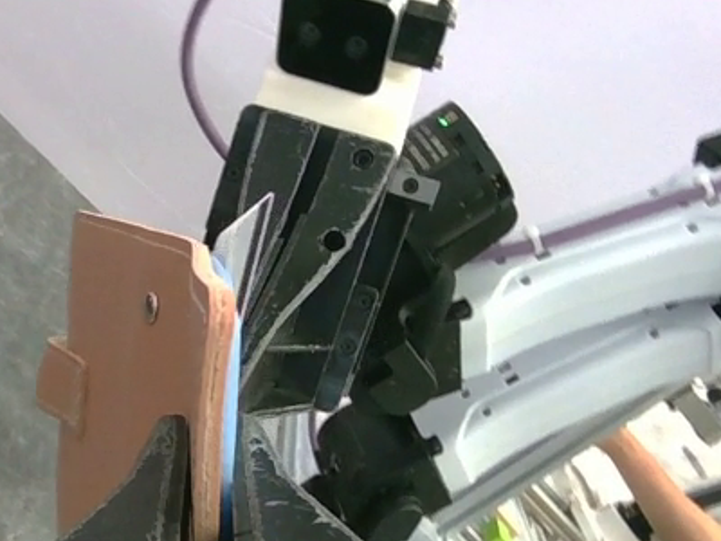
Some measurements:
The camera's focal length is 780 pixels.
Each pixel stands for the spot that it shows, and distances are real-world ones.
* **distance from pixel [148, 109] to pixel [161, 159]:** 5 centimetres.
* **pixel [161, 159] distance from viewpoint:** 75 centimetres.
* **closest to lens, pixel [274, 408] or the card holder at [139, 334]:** The card holder at [139, 334].
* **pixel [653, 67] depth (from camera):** 76 centimetres.
